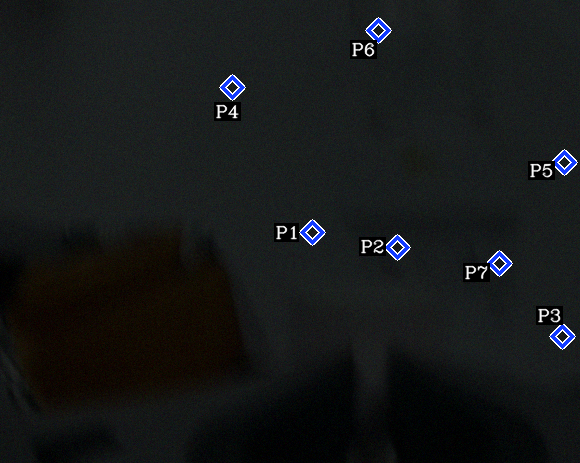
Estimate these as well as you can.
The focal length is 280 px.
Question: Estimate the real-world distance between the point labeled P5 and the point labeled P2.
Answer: 0.547 m.

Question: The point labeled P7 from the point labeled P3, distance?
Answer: 0.587 m.

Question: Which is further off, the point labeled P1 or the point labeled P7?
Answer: The point labeled P1.

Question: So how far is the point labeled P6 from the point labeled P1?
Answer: 0.583 m.

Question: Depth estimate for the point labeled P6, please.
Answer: 0.362 m.

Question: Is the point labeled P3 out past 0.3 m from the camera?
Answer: Yes.

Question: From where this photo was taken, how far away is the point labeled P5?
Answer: 0.457 m.

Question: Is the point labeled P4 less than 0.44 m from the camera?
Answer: No.

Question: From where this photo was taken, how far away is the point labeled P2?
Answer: 0.371 m.

